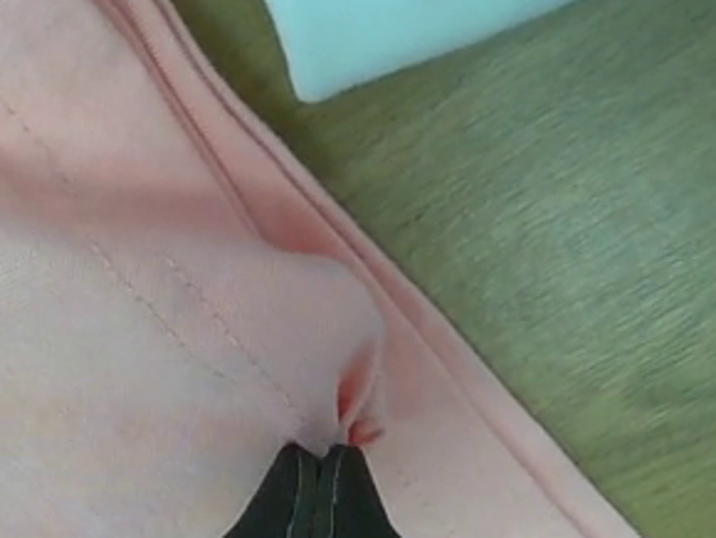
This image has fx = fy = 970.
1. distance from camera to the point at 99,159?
14.8 centimetres
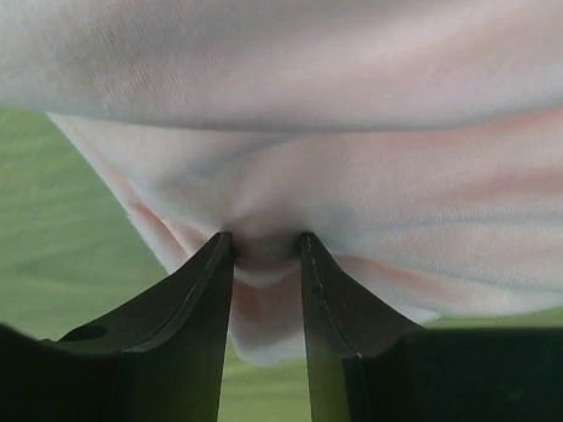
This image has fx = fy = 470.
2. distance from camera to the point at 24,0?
11.9 centimetres
